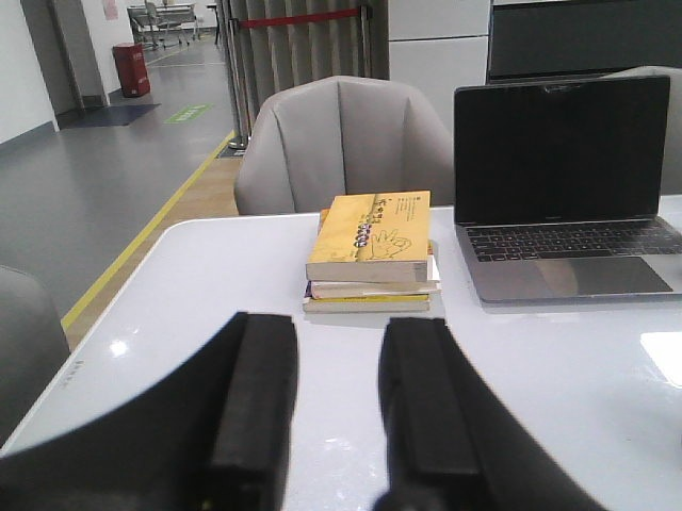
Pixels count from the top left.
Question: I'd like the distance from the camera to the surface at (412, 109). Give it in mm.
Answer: It's 1111 millimeters away.

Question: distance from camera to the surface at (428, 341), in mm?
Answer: It's 103 millimeters away.

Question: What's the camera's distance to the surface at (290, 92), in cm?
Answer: Estimated at 114.2 centimeters.

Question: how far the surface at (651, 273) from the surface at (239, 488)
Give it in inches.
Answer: Roughly 27.7 inches in a straight line.

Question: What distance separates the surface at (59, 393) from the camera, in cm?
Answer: About 54.2 centimeters from the camera.

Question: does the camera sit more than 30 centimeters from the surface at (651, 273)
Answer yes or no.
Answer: yes

